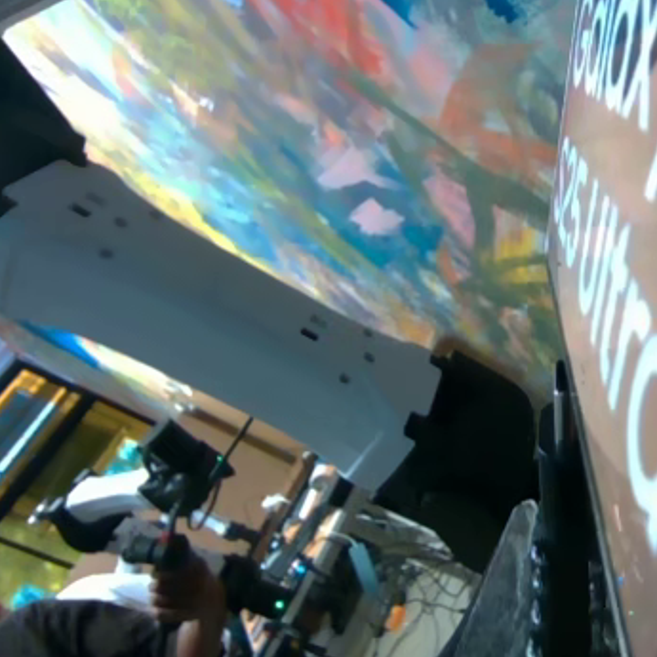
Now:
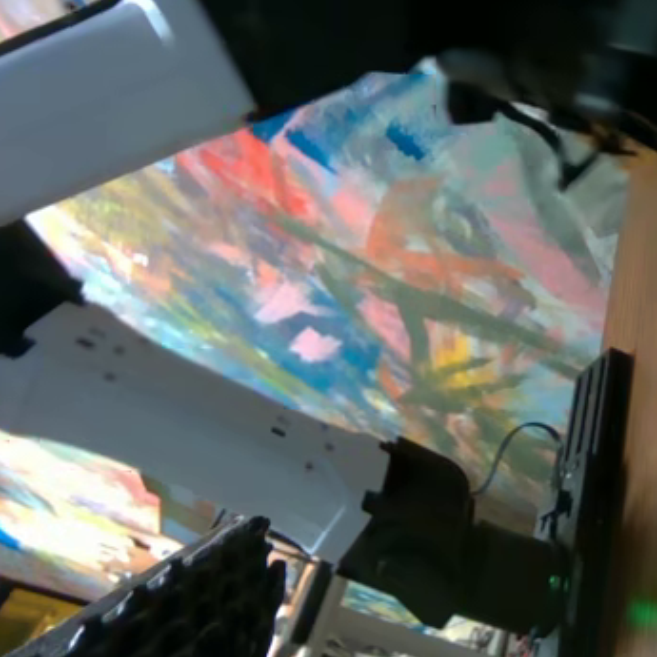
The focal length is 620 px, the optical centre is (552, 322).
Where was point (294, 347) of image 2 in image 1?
[354, 217]
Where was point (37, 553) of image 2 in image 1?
[113, 373]
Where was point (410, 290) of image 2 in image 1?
[481, 172]
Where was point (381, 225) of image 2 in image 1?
[459, 96]
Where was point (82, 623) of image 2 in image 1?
on the gripper
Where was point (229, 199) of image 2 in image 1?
[298, 46]
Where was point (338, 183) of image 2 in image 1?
[416, 41]
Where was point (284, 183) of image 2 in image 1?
[359, 34]
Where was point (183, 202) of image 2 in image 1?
[250, 44]
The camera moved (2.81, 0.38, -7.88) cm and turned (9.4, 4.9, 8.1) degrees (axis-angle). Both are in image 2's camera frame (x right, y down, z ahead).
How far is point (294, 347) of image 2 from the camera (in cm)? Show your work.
Same point in image 1: (354, 217)
Lens distortion: small
With the camera's turn undone = (354, 217) rotated by (-9.4, -4.9, -8.1) degrees = (290, 351)
Parallax in x = 290 - 294 = -4 px, too small to triangulate
Estimated depth ~ 134.0 cm
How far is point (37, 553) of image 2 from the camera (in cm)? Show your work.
Same point in image 1: (113, 373)
Lens distortion: too large to triangulate
Estimated depth ~ 268.6 cm
